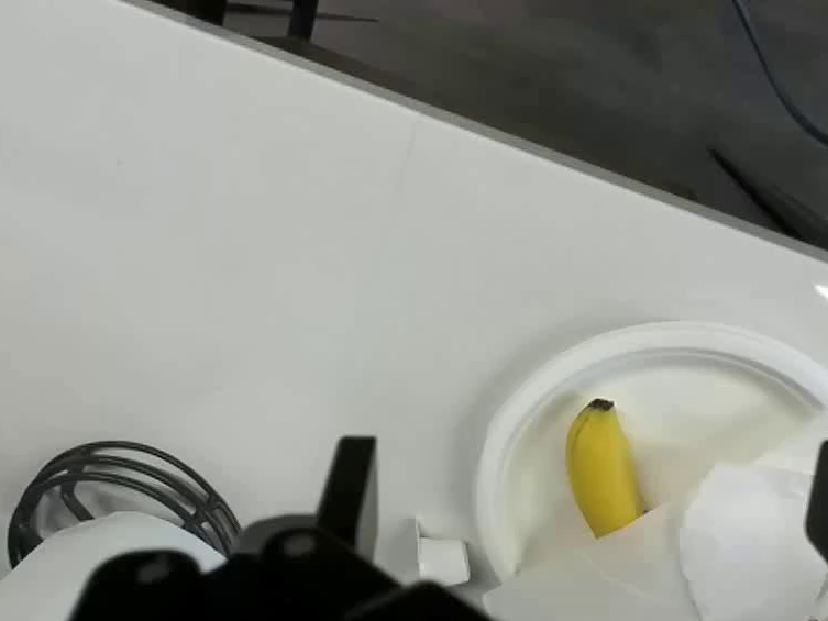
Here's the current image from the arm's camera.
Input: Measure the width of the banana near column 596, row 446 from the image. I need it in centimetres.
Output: 3.6 cm wide.
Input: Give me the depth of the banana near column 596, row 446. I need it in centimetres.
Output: 44.2 cm, roughly.
